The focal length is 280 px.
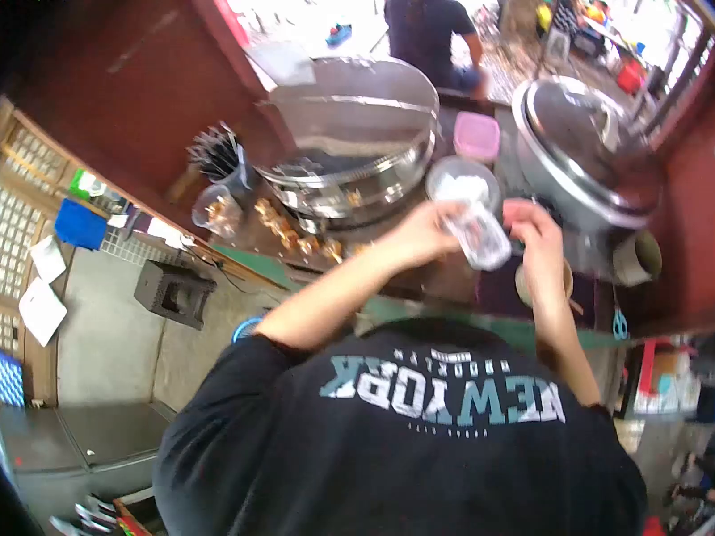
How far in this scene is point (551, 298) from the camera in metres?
0.263

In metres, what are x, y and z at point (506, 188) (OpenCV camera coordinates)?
(0.343, -0.191, 0.556)

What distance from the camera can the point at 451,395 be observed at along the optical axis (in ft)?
0.687

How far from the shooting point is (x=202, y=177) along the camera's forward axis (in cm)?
59.1

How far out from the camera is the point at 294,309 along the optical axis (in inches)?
13.53

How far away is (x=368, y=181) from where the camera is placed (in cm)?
55.7

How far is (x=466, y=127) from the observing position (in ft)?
1.930

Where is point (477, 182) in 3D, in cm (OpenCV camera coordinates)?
(25.3, -18.7, 52.9)

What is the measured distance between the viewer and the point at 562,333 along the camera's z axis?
0.262 m

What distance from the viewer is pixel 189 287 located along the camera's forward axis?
175.9 cm

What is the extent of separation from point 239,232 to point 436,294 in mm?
501

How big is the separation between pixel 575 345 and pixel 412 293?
32.2cm

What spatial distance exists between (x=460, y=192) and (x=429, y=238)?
284mm

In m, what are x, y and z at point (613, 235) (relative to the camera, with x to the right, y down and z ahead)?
(0.625, -0.093, 0.454)

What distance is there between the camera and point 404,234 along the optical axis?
1.123ft

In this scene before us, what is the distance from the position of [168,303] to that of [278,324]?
1.647m
